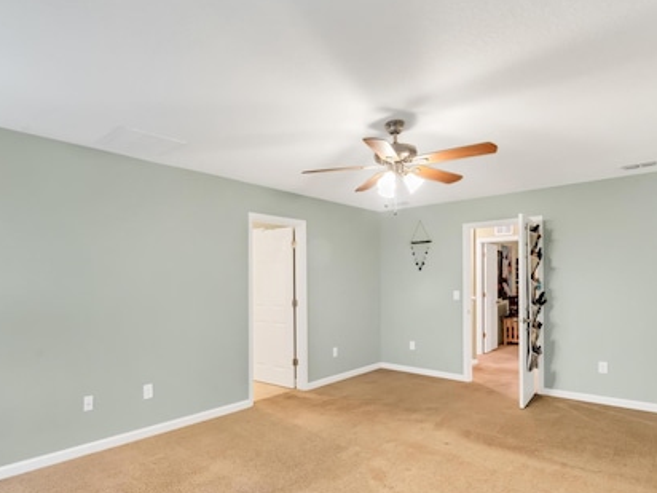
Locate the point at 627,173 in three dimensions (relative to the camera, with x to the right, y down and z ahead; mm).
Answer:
(3060, -730, 4843)

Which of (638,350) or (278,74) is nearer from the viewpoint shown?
(278,74)

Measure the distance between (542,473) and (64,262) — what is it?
388cm

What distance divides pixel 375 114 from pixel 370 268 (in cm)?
379

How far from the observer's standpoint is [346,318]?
604 cm

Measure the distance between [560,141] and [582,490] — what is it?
2.55 m

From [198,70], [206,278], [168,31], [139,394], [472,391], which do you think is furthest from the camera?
[472,391]

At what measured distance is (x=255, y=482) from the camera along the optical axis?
2853 millimetres

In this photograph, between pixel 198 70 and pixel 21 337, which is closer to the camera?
pixel 198 70

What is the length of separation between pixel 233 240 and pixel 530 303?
3455mm

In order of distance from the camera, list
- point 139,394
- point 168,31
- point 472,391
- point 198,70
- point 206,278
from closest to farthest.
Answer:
point 168,31 < point 198,70 < point 139,394 < point 206,278 < point 472,391

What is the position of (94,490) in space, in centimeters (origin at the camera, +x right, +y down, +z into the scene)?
(-155, 162, 267)

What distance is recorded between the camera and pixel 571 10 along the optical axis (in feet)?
6.44

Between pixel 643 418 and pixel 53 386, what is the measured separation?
5.35 meters

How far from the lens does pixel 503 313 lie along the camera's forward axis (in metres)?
9.22

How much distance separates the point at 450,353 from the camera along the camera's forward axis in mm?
6006

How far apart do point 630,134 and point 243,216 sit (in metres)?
3.44

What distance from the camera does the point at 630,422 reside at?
4284mm

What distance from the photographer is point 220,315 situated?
14.4 ft

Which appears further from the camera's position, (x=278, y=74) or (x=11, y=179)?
(x=11, y=179)

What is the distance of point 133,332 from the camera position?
3.65m

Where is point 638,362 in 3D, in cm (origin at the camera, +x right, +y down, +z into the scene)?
(322, 124, 476)

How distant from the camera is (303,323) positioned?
17.7 feet
